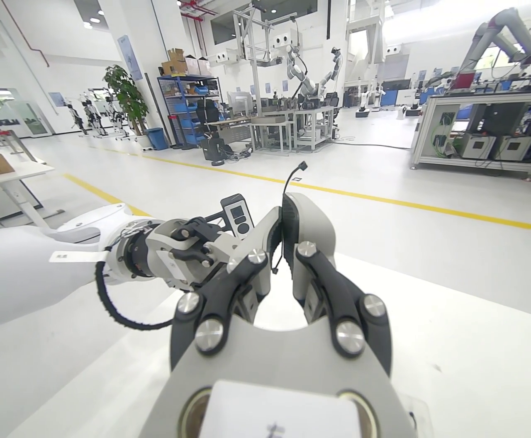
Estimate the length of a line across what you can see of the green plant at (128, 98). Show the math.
Physical size ≈ 51.5 cm
Opposite edges: (120, 104), (139, 92)
Size in pixels = √((139 - 120)² + (104 - 92)²) = 22 px
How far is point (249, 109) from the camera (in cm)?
408.6
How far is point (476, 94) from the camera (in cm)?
209.9
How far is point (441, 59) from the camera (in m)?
4.565
